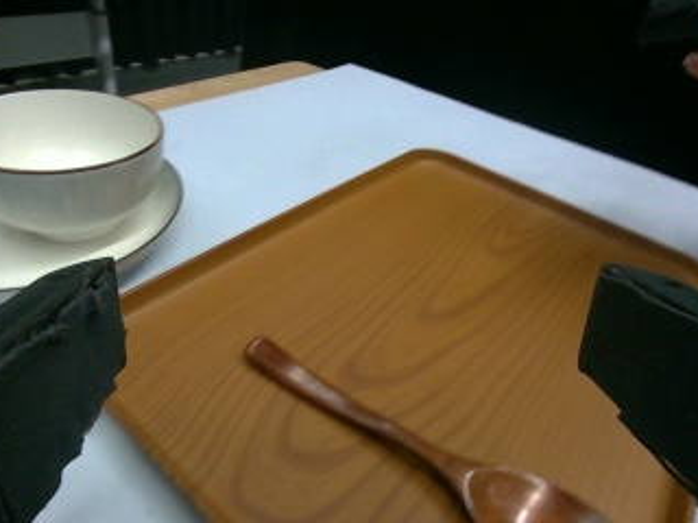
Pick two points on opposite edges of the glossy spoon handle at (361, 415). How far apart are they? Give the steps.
Actual size: about 10.8 cm
Opposite edges: (248, 345), (444, 467)
Size in pixels = sqrt((444 - 248)^2 + (467 - 345)^2) = 231 px
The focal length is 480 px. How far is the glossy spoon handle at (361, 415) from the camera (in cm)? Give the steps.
Distance = focal length * actual size / size in pixels = 480 * 10.8 / 231 = 22.4 cm
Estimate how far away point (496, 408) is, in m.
0.24
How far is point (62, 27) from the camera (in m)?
1.59
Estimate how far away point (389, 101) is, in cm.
59.9
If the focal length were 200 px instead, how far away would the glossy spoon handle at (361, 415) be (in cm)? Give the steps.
Distance = focal length * actual size / size in pixels = 200 * 10.8 / 231 = 9.4 cm
